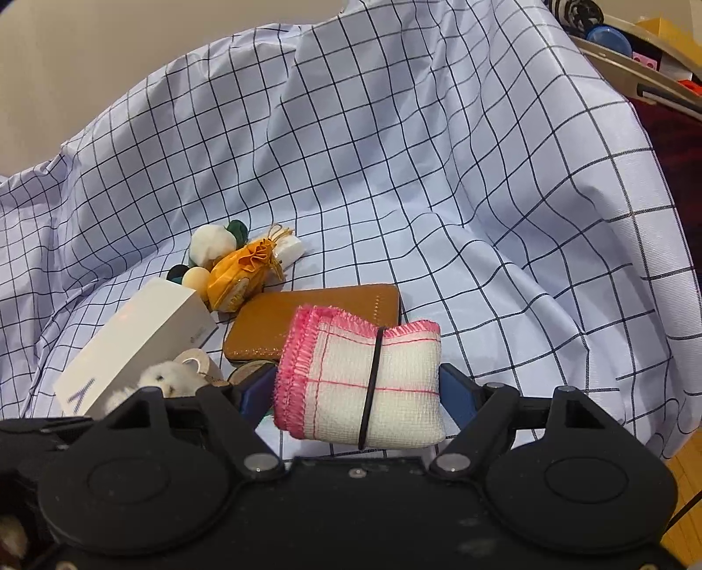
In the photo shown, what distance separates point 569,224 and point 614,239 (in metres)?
0.045

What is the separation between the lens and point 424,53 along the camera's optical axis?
33.0 centimetres

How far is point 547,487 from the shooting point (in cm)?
4.3

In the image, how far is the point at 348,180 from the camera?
416mm

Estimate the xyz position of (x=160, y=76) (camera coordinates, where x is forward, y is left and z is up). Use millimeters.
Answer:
(319, 277, 298)

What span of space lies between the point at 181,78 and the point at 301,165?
0.224 m

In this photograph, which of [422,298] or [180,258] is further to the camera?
[180,258]

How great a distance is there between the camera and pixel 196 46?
12.91 inches

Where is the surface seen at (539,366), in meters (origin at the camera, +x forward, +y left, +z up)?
(0.221, -0.139, -0.060)

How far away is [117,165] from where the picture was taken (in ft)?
1.131

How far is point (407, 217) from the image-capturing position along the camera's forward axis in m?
0.383

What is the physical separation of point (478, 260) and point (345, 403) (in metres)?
0.210

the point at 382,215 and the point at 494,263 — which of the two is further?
the point at 382,215

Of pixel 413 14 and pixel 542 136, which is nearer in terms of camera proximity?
pixel 542 136

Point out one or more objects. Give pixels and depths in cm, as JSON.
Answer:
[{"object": "checked sheet", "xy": [439, 176], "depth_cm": 38.1}, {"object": "banded pink-edged cloth roll", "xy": [360, 377], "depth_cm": 12.9}]

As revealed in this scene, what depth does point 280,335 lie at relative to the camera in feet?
0.898

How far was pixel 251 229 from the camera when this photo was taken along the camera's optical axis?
0.437m

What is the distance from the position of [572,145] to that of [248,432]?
0.254 metres
